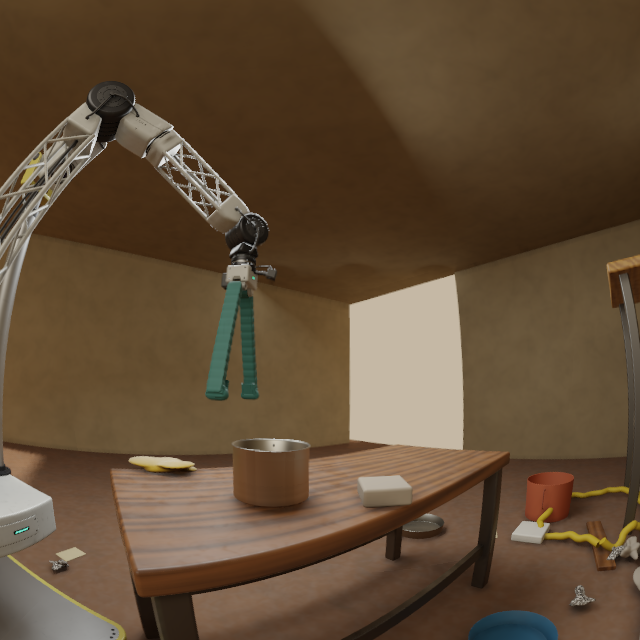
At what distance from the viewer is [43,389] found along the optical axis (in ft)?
8.554

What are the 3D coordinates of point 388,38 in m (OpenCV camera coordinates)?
(0.329, -1.354, 1.119)

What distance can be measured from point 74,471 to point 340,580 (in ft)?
7.973

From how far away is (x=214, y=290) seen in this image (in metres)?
4.197

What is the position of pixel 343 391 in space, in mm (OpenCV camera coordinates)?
(393, 1197, 5323)

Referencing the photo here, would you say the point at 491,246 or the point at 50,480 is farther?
the point at 491,246

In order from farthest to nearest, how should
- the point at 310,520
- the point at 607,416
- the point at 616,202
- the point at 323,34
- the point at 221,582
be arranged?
the point at 607,416
the point at 616,202
the point at 323,34
the point at 310,520
the point at 221,582

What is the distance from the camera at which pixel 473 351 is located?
147.53 inches

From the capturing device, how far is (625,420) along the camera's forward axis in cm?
211.2

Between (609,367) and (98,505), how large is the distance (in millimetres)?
4561

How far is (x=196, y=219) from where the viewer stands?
287.0cm

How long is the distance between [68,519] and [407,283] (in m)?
4.686

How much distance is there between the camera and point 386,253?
3.642 m

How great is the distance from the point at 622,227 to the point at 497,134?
2.236m

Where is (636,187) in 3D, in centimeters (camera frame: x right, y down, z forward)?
(283.2, -118.6, 172.4)

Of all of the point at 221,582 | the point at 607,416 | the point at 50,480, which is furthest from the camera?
the point at 607,416

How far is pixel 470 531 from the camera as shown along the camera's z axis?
145.4 centimetres

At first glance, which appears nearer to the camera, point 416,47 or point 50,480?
point 416,47

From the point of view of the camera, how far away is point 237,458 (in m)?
0.652

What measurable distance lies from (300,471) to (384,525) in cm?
21.7

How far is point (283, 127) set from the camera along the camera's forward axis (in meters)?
1.780

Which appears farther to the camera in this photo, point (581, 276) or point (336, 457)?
point (581, 276)

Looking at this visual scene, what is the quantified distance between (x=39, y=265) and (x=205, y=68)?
312.2cm
